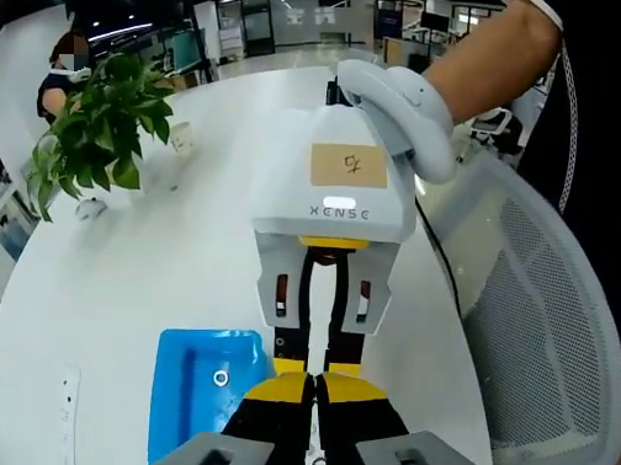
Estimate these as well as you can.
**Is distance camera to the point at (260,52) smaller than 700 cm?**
yes

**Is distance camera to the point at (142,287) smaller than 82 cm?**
yes

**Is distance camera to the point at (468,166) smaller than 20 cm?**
no

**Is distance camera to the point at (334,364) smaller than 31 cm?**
yes

